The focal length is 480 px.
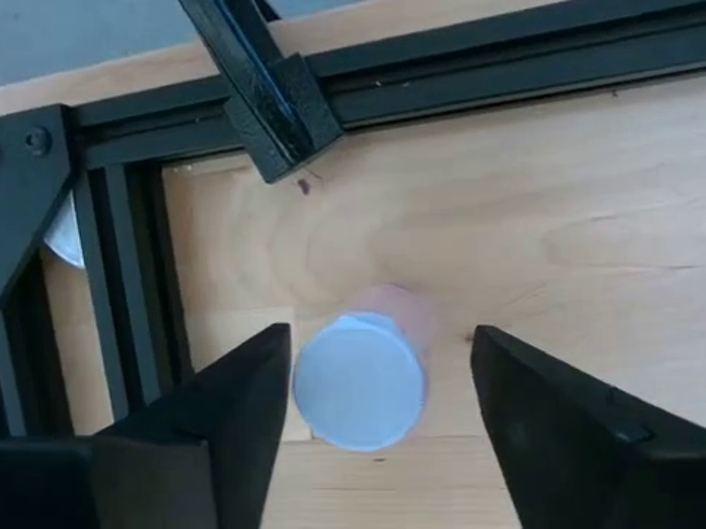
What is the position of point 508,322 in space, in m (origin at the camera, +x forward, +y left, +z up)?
(0.144, -0.046, -0.017)

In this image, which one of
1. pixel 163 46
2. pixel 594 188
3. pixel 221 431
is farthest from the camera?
pixel 163 46

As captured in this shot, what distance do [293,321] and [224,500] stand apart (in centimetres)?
9.4

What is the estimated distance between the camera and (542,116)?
5.32 inches

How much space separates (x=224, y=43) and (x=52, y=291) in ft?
0.384

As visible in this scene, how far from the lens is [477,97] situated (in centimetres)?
12.1

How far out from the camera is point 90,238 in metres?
0.145

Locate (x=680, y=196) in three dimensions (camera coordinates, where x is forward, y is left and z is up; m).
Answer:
(0.132, -0.089, 0.019)

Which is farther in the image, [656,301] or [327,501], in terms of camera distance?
[327,501]

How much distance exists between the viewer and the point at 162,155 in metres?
0.138

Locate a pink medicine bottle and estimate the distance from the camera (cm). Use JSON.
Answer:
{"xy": [365, 373], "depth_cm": 9.0}

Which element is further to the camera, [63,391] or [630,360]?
[63,391]

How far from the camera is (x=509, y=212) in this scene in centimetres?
14.0

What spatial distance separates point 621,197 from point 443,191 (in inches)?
1.92

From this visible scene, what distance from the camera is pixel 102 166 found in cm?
14.3

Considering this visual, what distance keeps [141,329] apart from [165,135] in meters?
0.060

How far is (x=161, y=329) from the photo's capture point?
15.1 centimetres

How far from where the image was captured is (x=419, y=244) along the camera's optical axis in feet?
0.477
